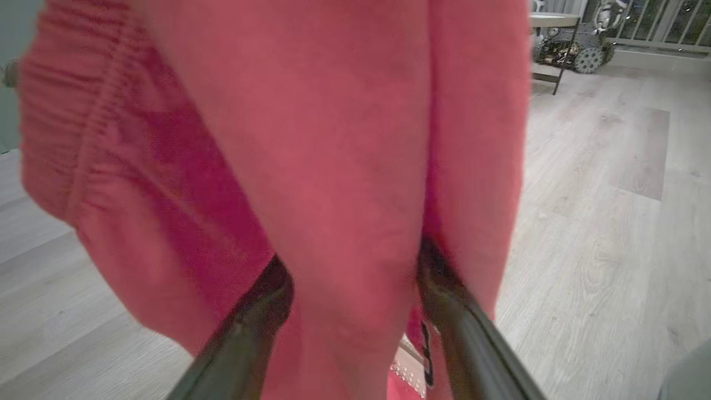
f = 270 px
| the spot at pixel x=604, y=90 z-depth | 72.8 inches |
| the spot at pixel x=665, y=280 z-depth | 25.0 inches |
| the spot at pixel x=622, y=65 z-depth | 96.1 inches |
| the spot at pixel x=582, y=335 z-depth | 21.7 inches |
